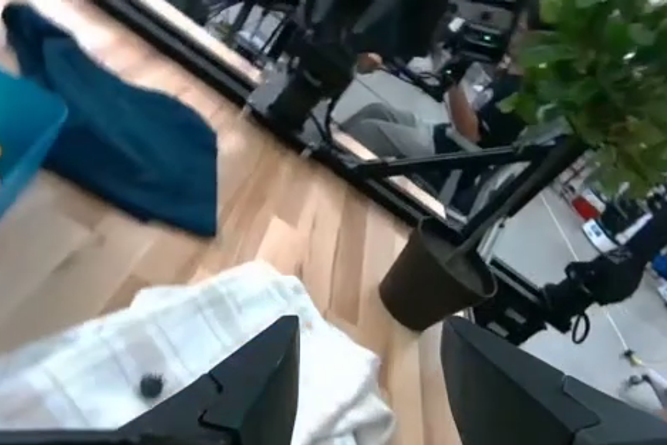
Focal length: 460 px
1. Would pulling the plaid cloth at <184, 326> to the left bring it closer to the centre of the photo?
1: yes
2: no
2: no
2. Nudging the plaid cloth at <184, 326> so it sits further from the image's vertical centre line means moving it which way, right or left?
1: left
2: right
1: left
